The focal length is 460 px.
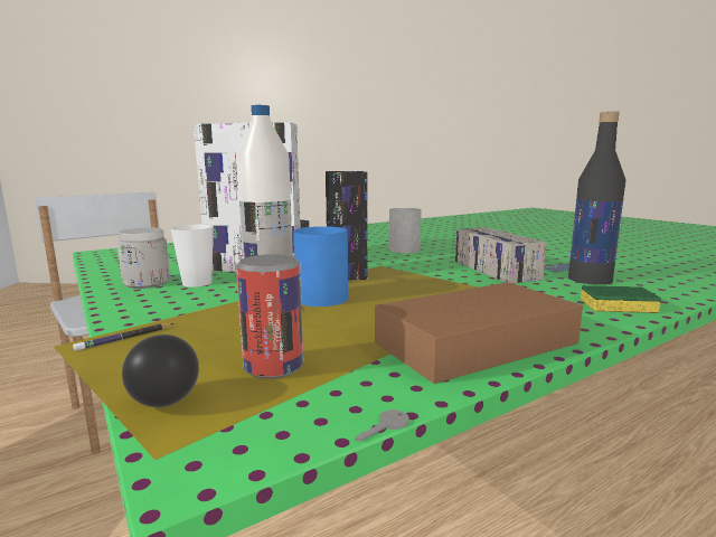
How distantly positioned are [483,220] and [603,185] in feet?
2.874

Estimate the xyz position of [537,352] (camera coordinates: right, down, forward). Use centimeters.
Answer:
(21.0, 9.9, 53.8)

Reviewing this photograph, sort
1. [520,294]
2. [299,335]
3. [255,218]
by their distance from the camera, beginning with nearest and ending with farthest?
[299,335] → [520,294] → [255,218]

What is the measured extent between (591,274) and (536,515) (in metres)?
0.836

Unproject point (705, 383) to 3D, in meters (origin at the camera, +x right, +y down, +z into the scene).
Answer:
(1.550, 0.512, 2.053)

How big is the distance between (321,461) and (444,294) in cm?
31.0

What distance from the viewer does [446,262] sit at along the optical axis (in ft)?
3.340

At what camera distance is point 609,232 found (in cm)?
81.2

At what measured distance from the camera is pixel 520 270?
84.4cm

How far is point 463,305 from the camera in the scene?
559 mm

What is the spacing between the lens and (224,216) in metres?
0.919

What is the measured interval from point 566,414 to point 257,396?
170.2 centimetres

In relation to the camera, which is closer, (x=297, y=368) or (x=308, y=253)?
(x=297, y=368)

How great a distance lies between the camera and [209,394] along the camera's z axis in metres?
0.454

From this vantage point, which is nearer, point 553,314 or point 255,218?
point 553,314

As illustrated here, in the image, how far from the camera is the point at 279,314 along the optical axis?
1.533 ft

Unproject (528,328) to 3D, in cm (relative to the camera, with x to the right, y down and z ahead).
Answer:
(19.4, 6.8, 52.2)

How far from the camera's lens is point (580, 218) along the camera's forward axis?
83.3cm

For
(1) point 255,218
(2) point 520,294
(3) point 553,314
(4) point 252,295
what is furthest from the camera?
(1) point 255,218

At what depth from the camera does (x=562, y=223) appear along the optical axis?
5.262 ft

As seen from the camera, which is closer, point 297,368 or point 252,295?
point 252,295

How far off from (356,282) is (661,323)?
1.576 feet

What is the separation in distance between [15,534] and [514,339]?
57.89 inches
